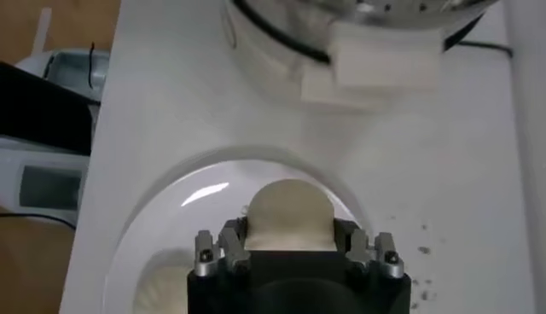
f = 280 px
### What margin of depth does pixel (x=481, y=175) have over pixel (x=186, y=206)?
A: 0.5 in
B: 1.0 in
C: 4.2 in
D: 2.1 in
D

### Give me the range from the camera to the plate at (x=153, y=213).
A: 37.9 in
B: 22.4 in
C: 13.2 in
C

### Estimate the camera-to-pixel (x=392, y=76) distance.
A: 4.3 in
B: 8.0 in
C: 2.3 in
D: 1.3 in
B

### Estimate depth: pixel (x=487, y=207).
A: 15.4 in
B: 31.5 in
A

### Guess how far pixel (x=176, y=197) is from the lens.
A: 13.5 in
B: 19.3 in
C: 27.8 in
A

